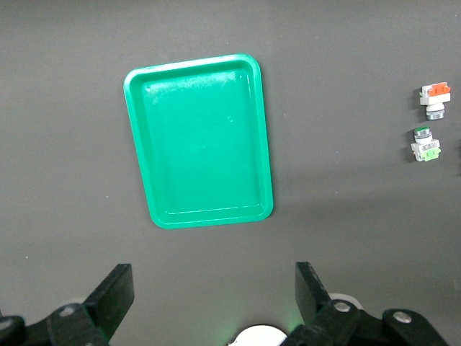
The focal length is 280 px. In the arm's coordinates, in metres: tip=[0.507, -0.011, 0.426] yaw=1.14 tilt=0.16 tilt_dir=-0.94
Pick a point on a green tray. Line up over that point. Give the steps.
Green tray: pixel (196, 111)
Spot straight below the gripper: (243, 159)
Error right in the image: about -0.095 m
Error up in the image: about 0.099 m
Image right, in the arm's axes = (cos(yaw), sin(yaw)) = (cos(1.14), sin(1.14)) = (0.418, 0.909)
Image up, in the arm's axes = (-sin(yaw), cos(yaw)) = (-0.909, 0.418)
Move = error right * image right + error up * image up = -0.095 * (0.418, 0.909) + 0.099 * (-0.909, 0.418) = (-0.130, -0.045) m
New position = tip + move = (0.507, -0.011) + (-0.130, -0.045) = (0.377, -0.056) m
Distance to move = sqrt((-0.130)^2 + (-0.045)^2) = 0.138 m
Already lined up (within 0.02 m)? 0.138 >= 0.02, so no
